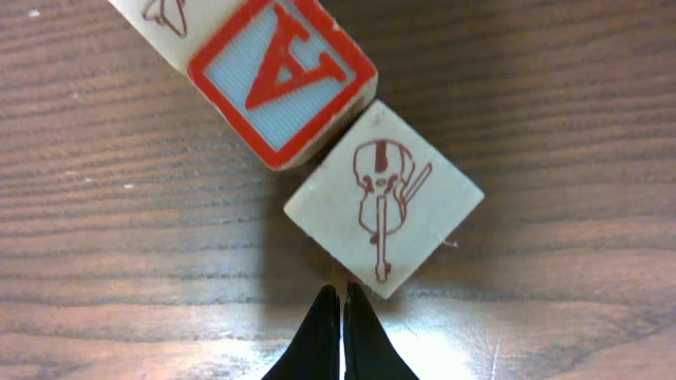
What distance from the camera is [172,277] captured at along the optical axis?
10.8 cm

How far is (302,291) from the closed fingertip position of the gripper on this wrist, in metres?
0.015

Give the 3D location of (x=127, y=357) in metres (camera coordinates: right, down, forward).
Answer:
(-0.069, 0.056, 0.113)

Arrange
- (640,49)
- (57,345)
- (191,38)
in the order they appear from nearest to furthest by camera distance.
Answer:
(191,38) → (640,49) → (57,345)

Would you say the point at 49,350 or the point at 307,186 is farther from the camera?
the point at 49,350

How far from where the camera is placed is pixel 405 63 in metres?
0.096

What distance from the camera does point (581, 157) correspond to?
9.4cm

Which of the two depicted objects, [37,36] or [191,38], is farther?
[37,36]

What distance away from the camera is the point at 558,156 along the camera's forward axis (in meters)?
0.095

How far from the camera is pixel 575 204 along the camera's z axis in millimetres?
96

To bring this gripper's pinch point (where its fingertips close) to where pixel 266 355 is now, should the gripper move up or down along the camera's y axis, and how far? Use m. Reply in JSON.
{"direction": "down", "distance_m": 0.018}

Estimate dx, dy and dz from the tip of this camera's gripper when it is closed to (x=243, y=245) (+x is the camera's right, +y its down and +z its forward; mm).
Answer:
(-28, -17, 11)

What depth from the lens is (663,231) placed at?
0.095 meters

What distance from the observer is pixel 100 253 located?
0.110 metres

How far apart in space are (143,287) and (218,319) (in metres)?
0.027

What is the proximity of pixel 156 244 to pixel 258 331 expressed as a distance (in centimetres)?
4.2

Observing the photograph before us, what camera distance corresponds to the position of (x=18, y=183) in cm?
10.9

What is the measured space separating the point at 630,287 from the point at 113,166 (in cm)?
15.8

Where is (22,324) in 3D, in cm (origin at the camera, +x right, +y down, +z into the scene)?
(-10.6, 4.6, 11.5)

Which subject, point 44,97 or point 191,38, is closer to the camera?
point 191,38

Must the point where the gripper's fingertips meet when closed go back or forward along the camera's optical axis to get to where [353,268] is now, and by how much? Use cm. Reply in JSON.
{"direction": "back", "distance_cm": 2.2}

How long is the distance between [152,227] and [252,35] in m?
0.071

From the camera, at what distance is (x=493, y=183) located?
0.097 metres

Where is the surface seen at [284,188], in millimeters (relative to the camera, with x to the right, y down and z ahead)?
(-15, 0, 102)

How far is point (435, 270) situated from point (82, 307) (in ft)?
0.377

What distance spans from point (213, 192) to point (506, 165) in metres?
0.086

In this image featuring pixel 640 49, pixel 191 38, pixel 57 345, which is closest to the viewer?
pixel 191 38
